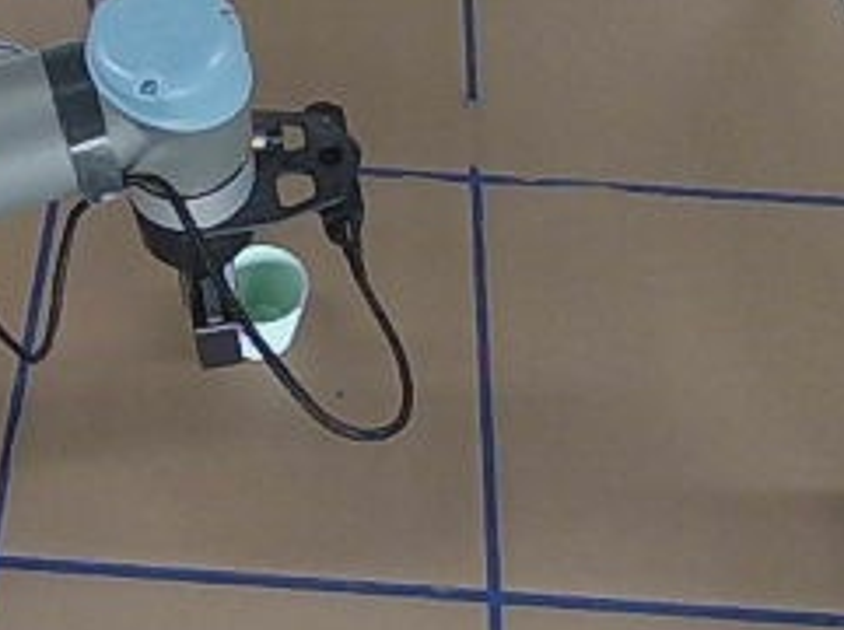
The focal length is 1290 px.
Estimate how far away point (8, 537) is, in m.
1.034
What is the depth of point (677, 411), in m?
1.099
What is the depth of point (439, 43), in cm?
134.1
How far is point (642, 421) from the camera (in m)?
1.094
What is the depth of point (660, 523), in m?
1.042
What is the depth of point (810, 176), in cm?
123.9
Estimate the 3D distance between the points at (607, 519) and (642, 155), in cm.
38.4
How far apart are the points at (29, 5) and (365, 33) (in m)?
0.355
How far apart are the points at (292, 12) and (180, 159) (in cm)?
73.9
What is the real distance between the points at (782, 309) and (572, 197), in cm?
20.9
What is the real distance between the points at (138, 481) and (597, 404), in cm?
39.4
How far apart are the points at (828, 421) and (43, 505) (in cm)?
66.0
